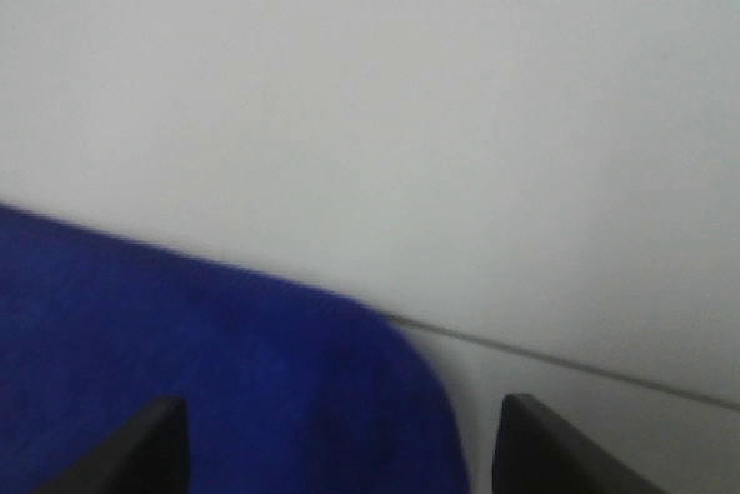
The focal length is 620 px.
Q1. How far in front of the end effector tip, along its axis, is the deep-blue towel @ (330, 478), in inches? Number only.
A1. 2.1

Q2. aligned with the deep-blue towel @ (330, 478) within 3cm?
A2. no

